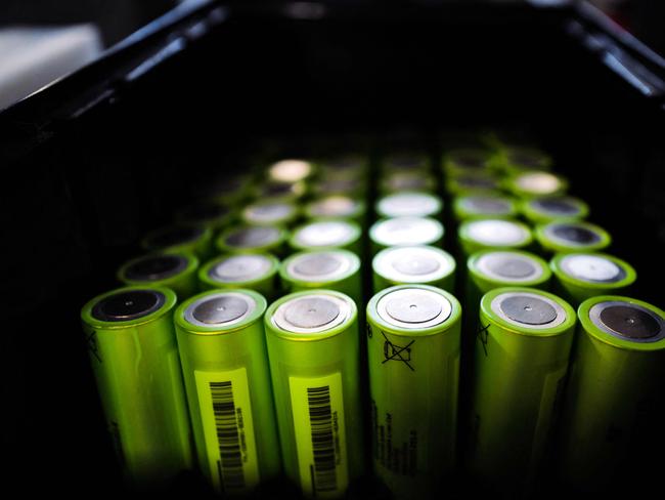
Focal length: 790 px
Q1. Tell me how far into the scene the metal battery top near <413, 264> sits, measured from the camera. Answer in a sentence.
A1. The metal battery top near <413, 264> lies at roughly 26.0 centimeters from the camera.

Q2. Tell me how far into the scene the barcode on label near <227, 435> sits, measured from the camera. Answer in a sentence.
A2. The barcode on label near <227, 435> lies at roughly 23.8 centimeters from the camera.

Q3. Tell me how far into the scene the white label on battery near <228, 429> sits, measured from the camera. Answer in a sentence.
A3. The white label on battery near <228, 429> lies at roughly 23.7 centimeters from the camera.

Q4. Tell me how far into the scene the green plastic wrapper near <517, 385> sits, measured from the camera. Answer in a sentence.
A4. The green plastic wrapper near <517, 385> lies at roughly 22.7 centimeters from the camera.

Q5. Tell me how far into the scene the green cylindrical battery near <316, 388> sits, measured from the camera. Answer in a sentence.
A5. The green cylindrical battery near <316, 388> lies at roughly 22.7 centimeters from the camera.

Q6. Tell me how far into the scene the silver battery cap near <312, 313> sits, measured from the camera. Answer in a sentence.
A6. The silver battery cap near <312, 313> lies at roughly 23.4 centimeters from the camera.

